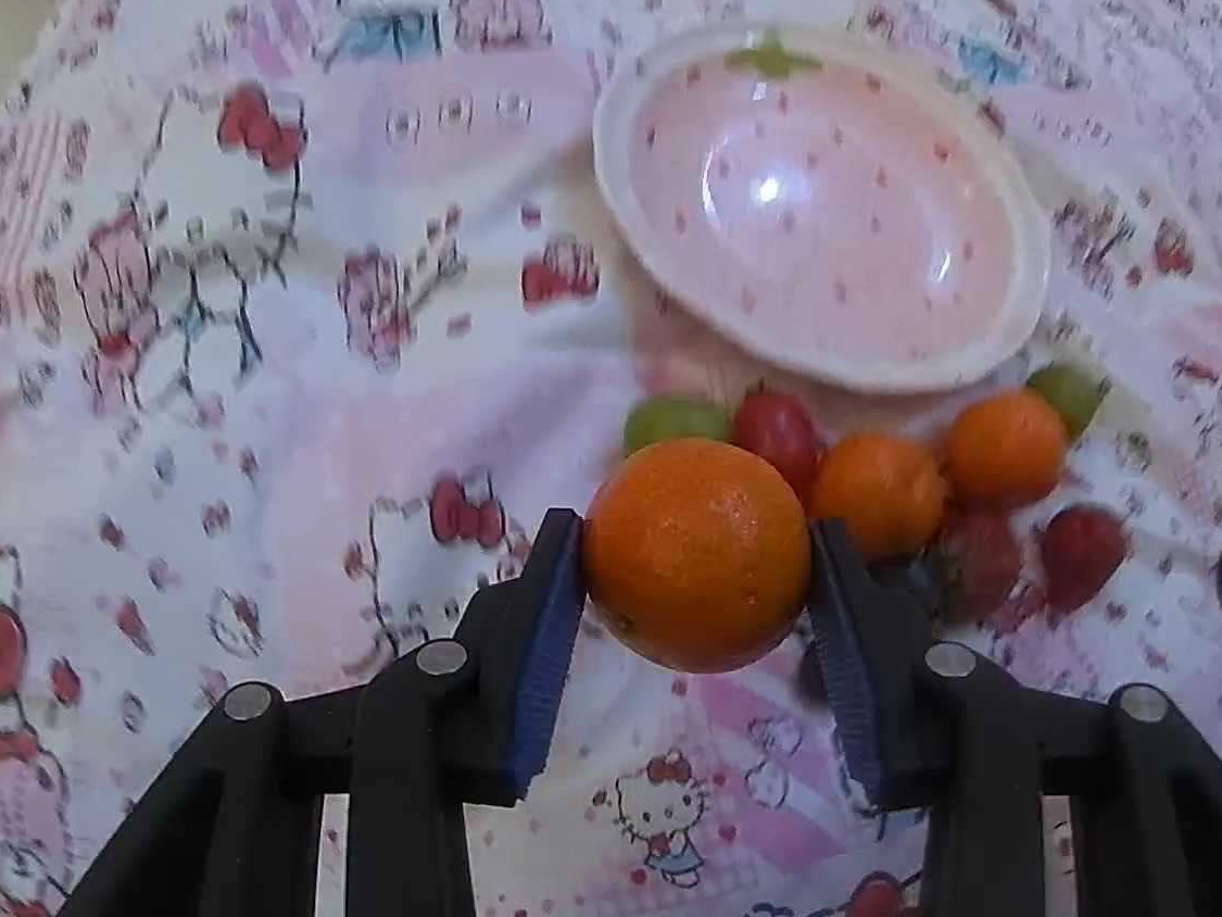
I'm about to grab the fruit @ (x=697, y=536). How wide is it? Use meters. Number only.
0.038

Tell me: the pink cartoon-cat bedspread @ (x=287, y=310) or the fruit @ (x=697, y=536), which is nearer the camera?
fruit

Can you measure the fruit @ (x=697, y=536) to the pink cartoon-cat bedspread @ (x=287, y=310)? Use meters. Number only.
0.177

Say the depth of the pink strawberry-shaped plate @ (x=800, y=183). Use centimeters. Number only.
28.0

